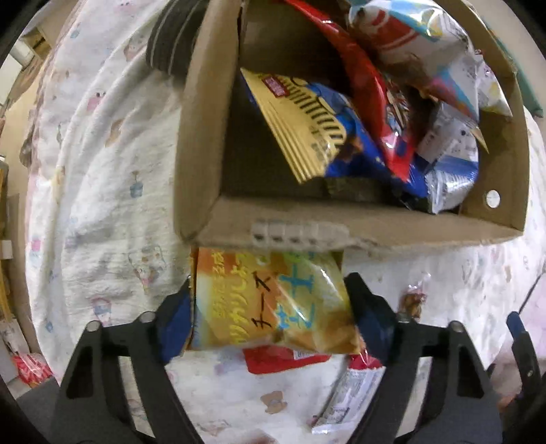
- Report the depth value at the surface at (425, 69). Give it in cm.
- 6.4 cm
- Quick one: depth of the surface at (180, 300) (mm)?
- 80 mm
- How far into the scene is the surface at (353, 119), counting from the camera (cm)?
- 7.9 cm
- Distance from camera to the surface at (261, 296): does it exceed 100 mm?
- No
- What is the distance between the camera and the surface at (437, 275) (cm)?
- 15.7 cm
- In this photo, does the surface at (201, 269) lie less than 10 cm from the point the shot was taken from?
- Yes
